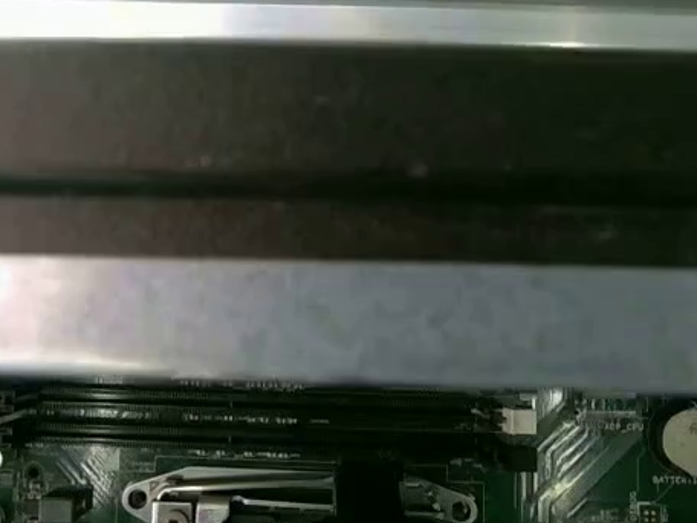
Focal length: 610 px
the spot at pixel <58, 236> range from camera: 0.033 m.
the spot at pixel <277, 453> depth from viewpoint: 0.178 m.
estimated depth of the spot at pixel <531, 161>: 0.032 m.
